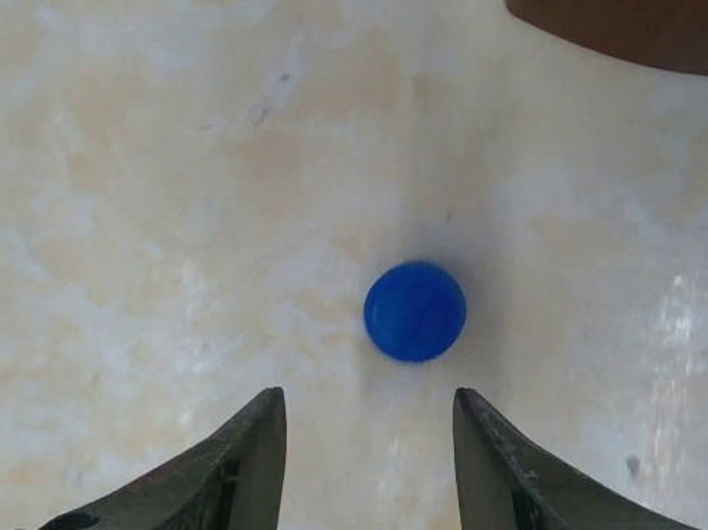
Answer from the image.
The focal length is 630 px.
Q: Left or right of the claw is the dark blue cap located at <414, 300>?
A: right
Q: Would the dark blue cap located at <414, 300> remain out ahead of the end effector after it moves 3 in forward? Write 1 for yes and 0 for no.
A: 0
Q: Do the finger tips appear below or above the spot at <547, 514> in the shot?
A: above
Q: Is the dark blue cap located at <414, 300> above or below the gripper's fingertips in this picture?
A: above
